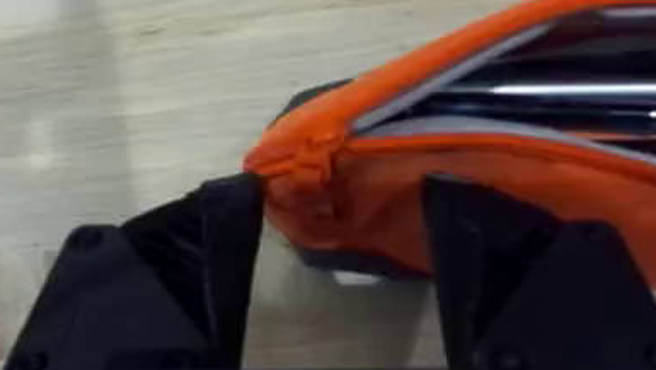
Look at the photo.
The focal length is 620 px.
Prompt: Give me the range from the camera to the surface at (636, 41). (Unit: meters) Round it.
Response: About 0.22 meters

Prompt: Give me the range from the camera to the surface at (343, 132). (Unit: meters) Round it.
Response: About 0.19 meters

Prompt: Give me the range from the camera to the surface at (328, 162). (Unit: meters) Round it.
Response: About 0.20 meters

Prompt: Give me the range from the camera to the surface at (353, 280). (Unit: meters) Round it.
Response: About 0.27 meters

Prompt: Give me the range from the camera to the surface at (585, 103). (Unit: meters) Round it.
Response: About 0.22 meters

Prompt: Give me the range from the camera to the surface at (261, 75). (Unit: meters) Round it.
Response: About 0.29 meters

